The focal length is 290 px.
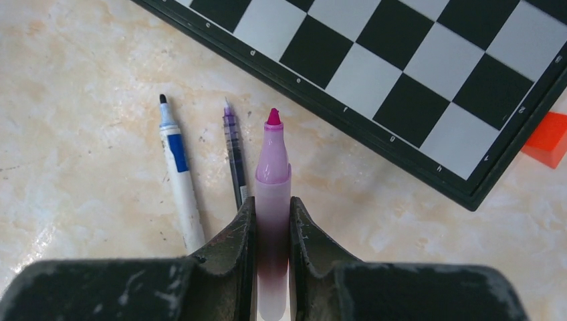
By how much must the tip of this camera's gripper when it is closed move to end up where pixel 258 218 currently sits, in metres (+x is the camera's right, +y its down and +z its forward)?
(-0.006, 0.001, -0.035)

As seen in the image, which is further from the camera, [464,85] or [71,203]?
[71,203]

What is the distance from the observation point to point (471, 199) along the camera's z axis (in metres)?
0.183

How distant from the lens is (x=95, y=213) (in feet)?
0.758

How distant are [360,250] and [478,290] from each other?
190 millimetres

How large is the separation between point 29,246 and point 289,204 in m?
0.252

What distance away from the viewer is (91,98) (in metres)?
0.224

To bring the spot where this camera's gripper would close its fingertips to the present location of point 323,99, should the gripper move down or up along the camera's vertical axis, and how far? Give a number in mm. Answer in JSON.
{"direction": "up", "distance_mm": 61}

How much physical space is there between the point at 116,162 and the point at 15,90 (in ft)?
0.334

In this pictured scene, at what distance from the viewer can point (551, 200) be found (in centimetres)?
19.9

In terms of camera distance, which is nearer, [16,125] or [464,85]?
[464,85]

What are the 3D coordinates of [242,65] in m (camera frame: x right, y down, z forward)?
(-0.027, -0.065, 0.192)

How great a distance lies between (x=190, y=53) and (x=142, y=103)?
5.3 cm

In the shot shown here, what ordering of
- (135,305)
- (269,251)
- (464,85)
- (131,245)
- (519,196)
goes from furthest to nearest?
1. (131,245)
2. (519,196)
3. (464,85)
4. (269,251)
5. (135,305)

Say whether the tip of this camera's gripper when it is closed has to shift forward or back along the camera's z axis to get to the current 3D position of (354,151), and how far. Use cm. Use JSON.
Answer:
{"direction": "forward", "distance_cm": 6.0}

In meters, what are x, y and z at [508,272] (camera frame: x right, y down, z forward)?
(0.161, 0.079, 0.205)

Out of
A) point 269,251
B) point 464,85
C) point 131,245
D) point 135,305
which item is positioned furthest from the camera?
point 131,245

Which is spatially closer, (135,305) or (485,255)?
(135,305)

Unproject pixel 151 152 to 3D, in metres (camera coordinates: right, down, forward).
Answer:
(-0.102, -0.007, 0.223)

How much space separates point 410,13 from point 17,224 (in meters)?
0.339

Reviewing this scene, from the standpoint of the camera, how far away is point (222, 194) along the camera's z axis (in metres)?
0.220

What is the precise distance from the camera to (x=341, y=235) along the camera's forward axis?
214mm

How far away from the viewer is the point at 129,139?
224mm

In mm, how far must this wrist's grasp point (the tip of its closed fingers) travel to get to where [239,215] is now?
37

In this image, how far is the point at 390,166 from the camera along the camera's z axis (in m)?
0.207

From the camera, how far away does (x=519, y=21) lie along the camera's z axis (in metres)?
0.173

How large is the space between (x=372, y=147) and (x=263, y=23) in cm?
10.8
